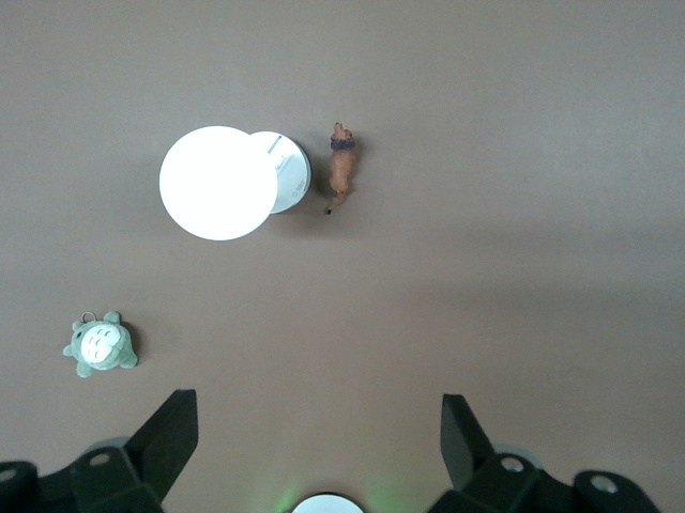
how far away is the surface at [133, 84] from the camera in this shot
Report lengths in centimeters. About 61.6 cm from the camera.
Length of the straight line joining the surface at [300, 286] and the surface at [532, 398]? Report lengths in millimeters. I get 423 mm.
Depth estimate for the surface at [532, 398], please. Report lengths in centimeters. It's 67.9 cm away.
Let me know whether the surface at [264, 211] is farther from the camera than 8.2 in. yes
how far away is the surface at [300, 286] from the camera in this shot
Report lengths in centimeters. It's about 66.5 cm away.
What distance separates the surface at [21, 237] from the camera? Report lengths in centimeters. Its depth is about 67.4 cm.
